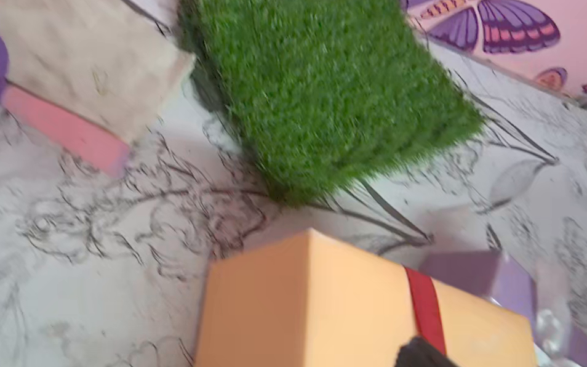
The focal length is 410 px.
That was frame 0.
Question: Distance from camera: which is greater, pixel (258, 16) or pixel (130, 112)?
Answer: pixel (258, 16)

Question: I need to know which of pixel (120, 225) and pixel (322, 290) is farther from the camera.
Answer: pixel (120, 225)

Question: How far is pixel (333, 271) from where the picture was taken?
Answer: approx. 23.4 cm

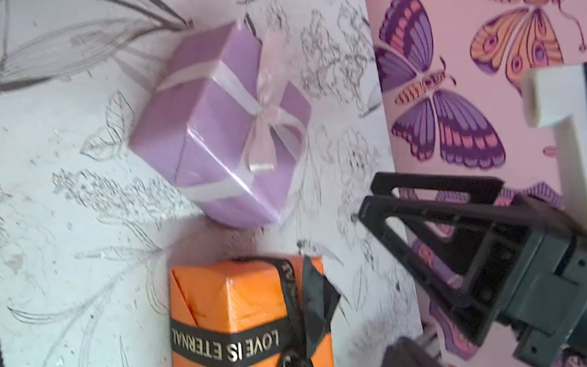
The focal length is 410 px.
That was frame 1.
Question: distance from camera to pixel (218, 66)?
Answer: approx. 33.6 cm

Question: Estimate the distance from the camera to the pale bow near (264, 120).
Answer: approx. 37.2 cm

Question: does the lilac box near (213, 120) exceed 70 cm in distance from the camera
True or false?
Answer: false

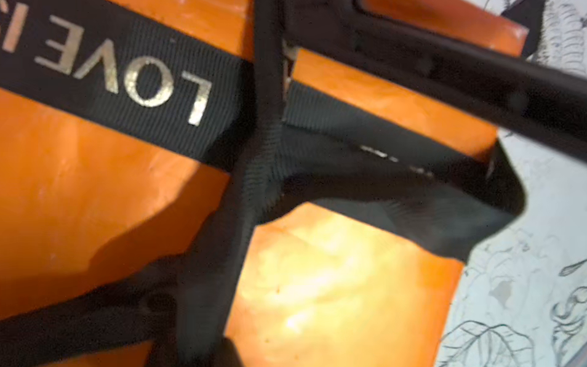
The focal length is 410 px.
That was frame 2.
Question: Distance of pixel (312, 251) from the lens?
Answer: approx. 10.7 cm

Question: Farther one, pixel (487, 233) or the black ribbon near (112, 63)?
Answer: pixel (487, 233)

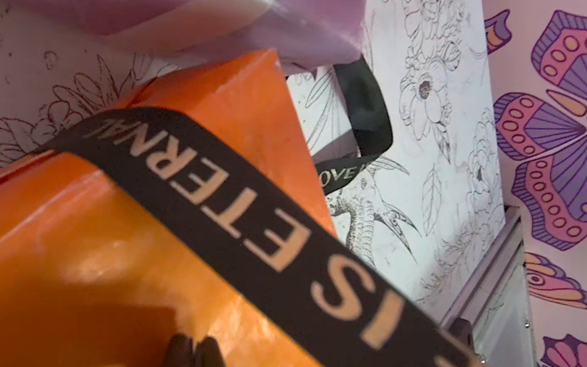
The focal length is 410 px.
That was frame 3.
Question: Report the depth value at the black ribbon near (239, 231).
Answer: approx. 7.5 cm

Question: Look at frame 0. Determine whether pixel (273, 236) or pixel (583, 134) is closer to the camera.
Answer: pixel (273, 236)

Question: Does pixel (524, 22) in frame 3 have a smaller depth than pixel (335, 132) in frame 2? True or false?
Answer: false

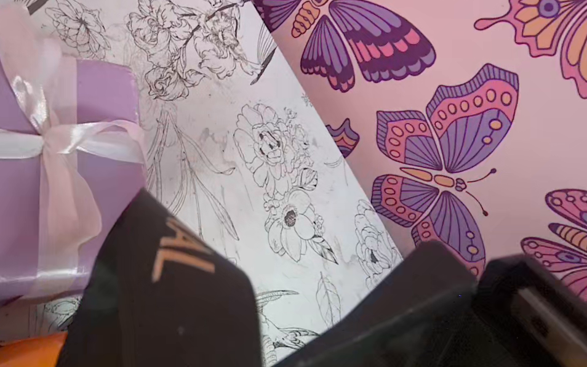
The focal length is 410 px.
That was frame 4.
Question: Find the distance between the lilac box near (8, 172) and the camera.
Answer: approx. 18.7 cm

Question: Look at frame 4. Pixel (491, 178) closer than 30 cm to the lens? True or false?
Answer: false

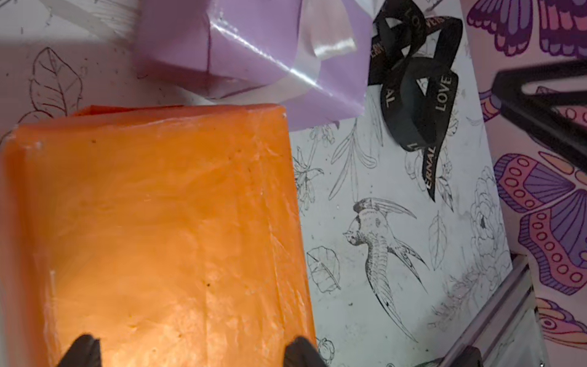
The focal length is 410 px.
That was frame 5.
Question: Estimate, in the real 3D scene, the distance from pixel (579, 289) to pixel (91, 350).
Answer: approx. 72.1 cm

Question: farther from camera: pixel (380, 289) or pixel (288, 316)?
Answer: pixel (380, 289)

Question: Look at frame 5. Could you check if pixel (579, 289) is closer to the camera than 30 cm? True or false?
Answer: false

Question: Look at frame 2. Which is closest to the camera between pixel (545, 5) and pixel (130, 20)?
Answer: pixel (130, 20)

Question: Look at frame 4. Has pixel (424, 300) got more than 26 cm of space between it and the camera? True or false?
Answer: false

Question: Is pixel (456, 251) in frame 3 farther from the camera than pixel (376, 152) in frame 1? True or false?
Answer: false

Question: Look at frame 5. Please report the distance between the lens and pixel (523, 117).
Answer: approx. 28.7 cm

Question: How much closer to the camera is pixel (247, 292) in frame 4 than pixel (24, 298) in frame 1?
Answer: 19.2 cm

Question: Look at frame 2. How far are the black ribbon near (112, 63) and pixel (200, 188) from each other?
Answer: approx. 3.3 cm

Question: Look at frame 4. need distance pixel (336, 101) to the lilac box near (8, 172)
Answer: approx. 50.4 cm

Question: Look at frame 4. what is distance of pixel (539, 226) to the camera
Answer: approx. 60.1 cm

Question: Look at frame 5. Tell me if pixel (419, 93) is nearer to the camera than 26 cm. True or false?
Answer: false

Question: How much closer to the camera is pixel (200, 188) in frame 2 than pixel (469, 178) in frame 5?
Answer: 49.2 cm

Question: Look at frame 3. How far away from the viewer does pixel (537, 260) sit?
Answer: approx. 63.0 cm

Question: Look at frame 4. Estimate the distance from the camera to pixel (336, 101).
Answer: approx. 63.4 cm

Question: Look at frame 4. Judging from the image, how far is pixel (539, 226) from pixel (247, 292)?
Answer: approx. 60.5 cm

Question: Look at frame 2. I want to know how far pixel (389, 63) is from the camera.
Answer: approx. 8.8 cm

